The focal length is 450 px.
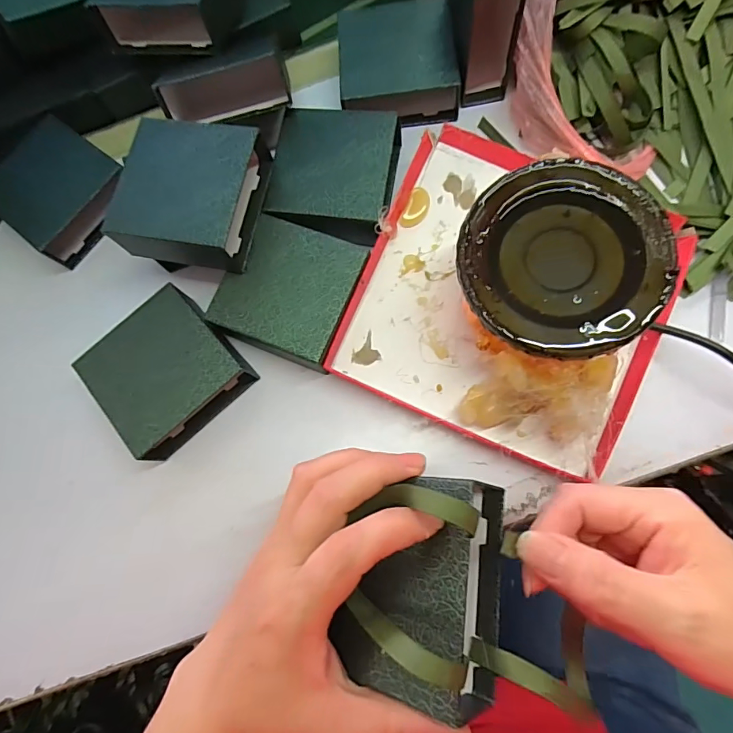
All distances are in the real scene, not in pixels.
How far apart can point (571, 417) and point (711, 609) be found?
11.4cm

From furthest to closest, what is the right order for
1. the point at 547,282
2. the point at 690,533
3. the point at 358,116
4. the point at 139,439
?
the point at 358,116 > the point at 139,439 > the point at 547,282 > the point at 690,533

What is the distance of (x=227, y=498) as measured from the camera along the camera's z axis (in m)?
0.32

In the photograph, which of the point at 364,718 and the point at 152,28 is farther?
the point at 152,28

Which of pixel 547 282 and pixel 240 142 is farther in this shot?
pixel 240 142

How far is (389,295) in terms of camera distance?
33.4 cm

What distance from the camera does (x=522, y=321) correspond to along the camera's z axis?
0.25m

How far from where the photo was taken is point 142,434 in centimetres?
30.3

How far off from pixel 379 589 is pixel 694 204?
0.34m

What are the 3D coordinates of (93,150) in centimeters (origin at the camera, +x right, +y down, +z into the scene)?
(-22.3, -17.6, 36.6)

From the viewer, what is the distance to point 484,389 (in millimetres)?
297

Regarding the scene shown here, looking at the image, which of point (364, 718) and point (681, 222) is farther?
point (681, 222)

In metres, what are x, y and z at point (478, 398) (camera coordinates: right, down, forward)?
(0.074, 0.021, 0.297)

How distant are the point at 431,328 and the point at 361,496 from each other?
157 mm

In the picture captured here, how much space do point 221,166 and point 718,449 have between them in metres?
0.38

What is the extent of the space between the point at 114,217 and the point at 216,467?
7.29 inches

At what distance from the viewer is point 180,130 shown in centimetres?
31.4

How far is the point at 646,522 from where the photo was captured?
0.19 meters

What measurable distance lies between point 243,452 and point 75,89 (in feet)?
1.15

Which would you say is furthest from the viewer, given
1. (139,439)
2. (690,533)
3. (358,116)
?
(358,116)

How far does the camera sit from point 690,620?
0.551 ft

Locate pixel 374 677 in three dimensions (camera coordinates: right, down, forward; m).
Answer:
(0.004, 0.137, 0.199)

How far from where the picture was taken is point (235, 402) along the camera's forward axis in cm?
33.5
